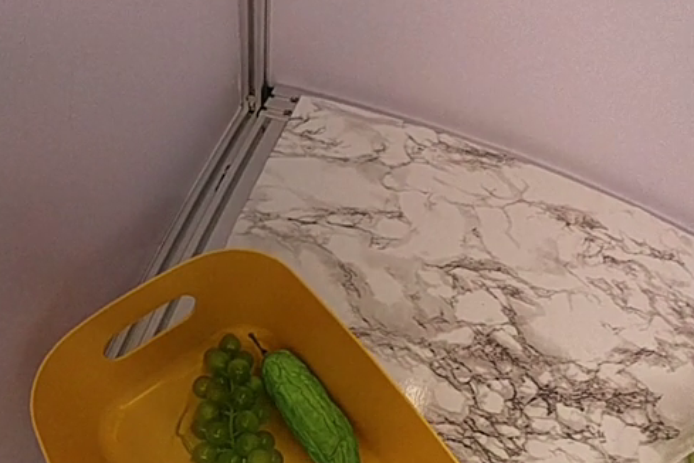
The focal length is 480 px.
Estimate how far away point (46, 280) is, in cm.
32.2
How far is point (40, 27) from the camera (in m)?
0.224
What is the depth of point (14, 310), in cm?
29.2
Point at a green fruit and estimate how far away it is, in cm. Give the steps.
Pixel: (311, 415)
Edge pixels: (296, 434), (335, 406)
Apparent size = sqrt((335 - 296)^2 + (434 - 406)^2) = 48 px
Real size ≈ 3.8 cm
Depth = focal length * real size / apparent size = 480 * 3.8 / 48 = 38.0 cm
